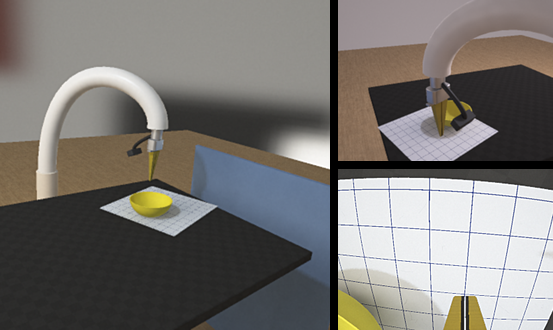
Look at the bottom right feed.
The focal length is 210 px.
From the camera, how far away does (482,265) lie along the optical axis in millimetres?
174

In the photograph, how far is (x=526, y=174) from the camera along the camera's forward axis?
13.3 cm

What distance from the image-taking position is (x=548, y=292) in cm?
18.0

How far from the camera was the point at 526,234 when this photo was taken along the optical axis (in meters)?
0.155

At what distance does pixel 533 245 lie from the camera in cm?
15.9

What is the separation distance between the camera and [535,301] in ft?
0.613

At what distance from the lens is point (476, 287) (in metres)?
0.187

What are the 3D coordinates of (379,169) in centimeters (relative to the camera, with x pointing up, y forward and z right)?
(6.0, 14.5, -5.1)

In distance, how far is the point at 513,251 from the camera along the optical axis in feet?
0.538

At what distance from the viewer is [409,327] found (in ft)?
0.747
